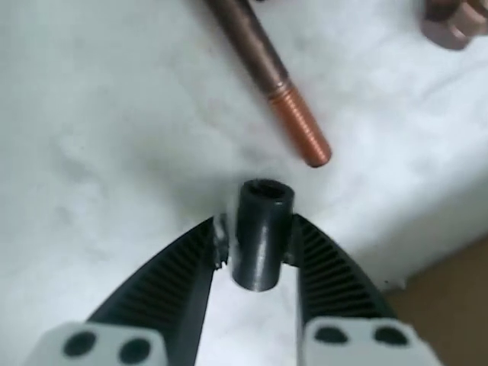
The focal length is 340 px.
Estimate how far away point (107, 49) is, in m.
0.11
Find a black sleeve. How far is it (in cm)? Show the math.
Position in the image: (261, 232)
Endpoints: (251, 291), (271, 180)
Span in the image = √((271 - 251)² + (291 - 180)²) = 113 px
True span ≈ 4.1 cm
Distance = focal length × true span / span in the image = 340 × 4.1 / 113 = 12.3 cm
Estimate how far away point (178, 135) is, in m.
0.12
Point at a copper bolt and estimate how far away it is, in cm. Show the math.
Position in the image: (266, 72)
Endpoints: (257, 86), (286, 69)
Span in the image = √((286 - 257)² + (86 - 69)²) = 34 px
True span ≈ 1.1 cm
Distance = focal length × true span / span in the image = 340 × 1.1 / 34 = 11.0 cm
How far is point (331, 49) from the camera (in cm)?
11.4
